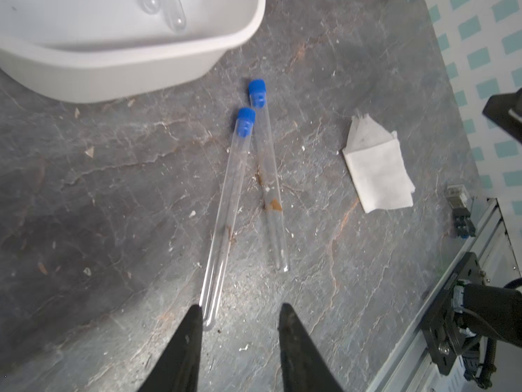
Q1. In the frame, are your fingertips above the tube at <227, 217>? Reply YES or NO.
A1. NO.

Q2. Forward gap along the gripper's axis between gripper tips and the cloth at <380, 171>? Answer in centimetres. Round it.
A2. The cloth at <380, 171>: 18 centimetres.

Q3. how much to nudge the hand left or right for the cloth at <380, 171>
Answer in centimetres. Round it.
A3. 16 centimetres right, approximately.

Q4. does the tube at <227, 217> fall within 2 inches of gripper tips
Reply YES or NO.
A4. NO.

